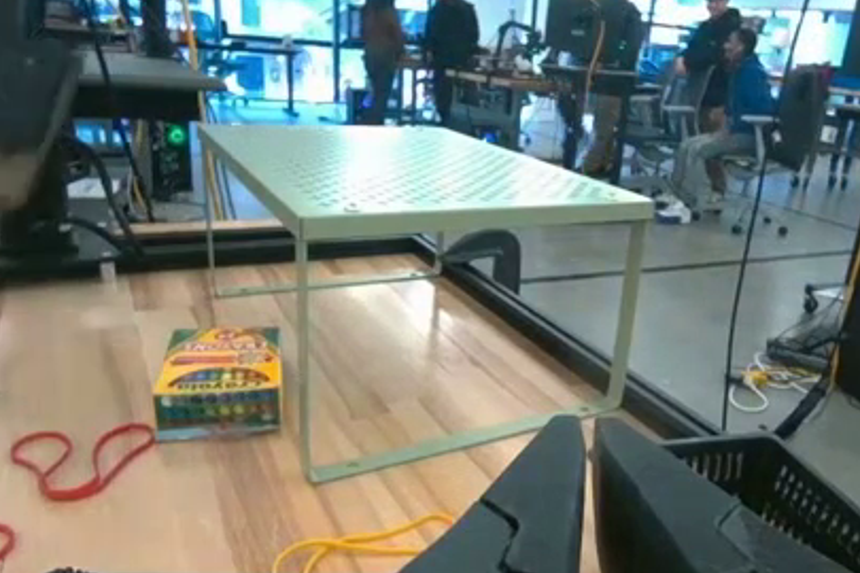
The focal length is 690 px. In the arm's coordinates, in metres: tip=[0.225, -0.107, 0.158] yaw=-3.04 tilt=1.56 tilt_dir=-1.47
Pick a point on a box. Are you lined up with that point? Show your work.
Box: pixel (219, 385)
Spot straight below the gripper: below the picture
Error right in the picture ≈ -0.192 m
Error up in the picture ≈ 0.290 m
Picture right, in the arm's axes = (cos(yaw), sin(yaw)) = (cos(-3.04), sin(-3.04)) = (-0.995, -0.101)
Picture up, in the arm's axes = (-sin(yaw), cos(yaw)) = (0.101, -0.995)
Move = error right × picture right + error up × picture up = -0.192 × (-0.995, -0.101) + 0.290 × (0.101, -0.995) = (0.220, -0.269) m
New position = tip + move = (0.225, -0.107) + (0.220, -0.269) = (0.445, -0.376) m
Distance to move = √(0.220² + (-0.269)²) = 0.348 m
Lined up (within 0.02 m)? 0.348 ≥ 0.02, so no
